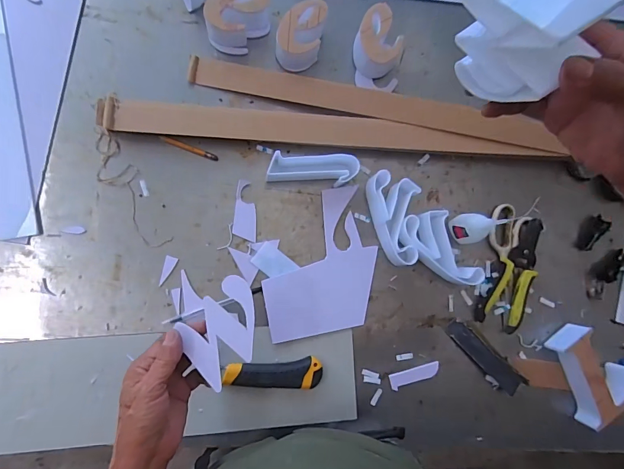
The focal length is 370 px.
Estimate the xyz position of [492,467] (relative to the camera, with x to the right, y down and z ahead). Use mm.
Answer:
(695, 901, 1463)

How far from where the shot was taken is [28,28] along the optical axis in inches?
20.28

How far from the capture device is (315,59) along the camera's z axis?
0.57 metres

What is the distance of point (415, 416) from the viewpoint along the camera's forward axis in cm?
54.6

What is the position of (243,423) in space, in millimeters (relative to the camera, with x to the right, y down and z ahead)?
(-94, 257, 502)

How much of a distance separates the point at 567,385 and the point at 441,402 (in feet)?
0.67

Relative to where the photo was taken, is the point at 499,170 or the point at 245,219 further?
the point at 499,170

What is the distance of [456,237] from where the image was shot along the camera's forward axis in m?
0.57

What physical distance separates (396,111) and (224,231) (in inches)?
11.93

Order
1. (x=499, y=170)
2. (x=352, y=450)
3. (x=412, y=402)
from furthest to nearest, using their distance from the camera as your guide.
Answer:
1. (x=499, y=170)
2. (x=412, y=402)
3. (x=352, y=450)

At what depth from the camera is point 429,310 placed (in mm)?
568

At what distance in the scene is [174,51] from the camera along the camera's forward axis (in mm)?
552

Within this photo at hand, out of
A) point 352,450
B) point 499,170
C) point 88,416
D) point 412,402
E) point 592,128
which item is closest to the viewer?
point 592,128

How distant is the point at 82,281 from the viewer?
0.50 metres

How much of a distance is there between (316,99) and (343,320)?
0.33m

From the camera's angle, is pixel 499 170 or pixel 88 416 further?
pixel 499 170

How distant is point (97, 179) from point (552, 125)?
0.54m

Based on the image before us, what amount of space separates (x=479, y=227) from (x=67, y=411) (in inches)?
23.88

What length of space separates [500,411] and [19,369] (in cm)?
67.2

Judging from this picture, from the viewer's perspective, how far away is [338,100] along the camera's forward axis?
0.56 metres

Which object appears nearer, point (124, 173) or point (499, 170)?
point (124, 173)

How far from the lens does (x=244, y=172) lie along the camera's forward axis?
21.36 inches

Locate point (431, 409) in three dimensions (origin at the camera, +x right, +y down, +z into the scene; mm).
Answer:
(174, 257, 552)
